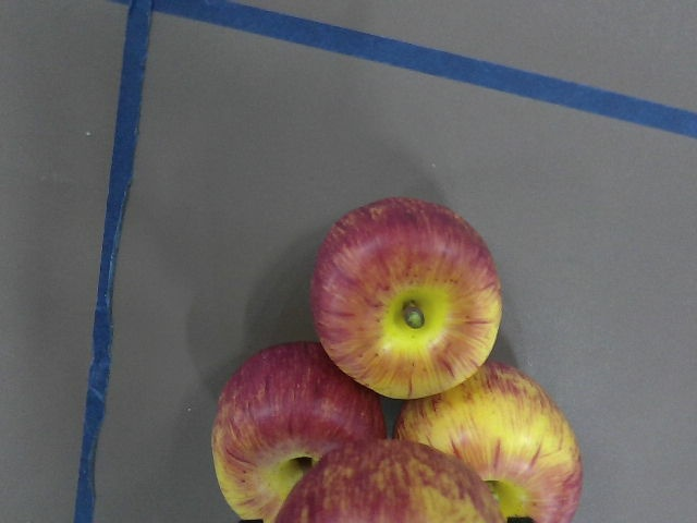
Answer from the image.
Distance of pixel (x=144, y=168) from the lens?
0.222 m
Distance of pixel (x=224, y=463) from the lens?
0.200 m
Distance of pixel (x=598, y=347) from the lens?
0.246 m
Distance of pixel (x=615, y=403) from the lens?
0.252 m
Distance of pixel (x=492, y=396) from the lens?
0.204 m
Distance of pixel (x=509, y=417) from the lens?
0.199 m
